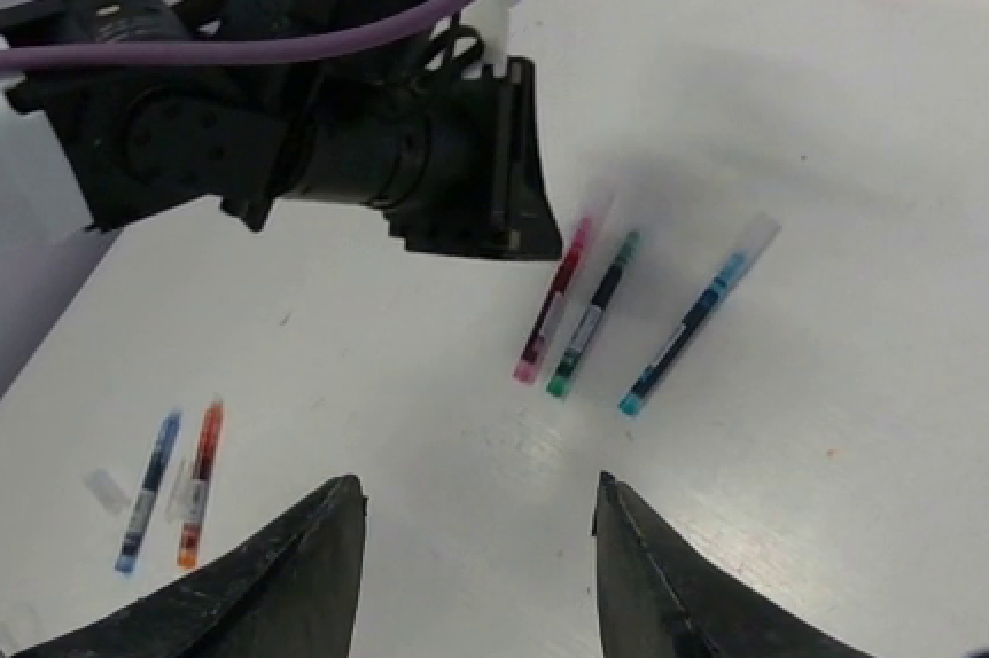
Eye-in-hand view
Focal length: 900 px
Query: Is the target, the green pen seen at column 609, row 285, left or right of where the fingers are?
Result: Right.
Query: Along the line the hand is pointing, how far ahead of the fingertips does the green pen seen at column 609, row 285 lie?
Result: The green pen seen at column 609, row 285: 31.5 cm.
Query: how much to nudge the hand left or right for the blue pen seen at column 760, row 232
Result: It's 15.0 cm right.
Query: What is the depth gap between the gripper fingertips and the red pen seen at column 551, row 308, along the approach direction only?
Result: 31.2 cm.
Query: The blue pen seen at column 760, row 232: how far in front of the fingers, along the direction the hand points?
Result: 32.3 cm along the approach axis.
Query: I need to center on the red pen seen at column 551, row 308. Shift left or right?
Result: Should be right.
